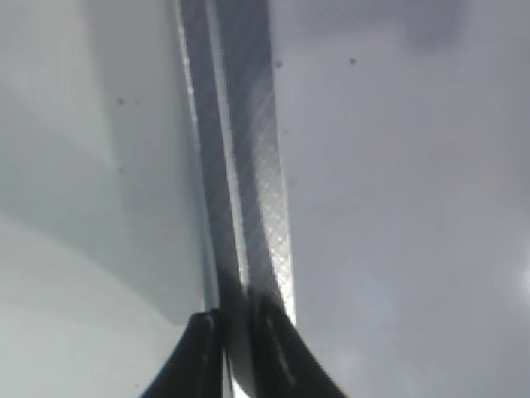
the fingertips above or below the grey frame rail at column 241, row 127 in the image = below
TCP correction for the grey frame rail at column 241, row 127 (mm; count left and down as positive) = [+0, -48]
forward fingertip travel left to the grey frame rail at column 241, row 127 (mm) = 12
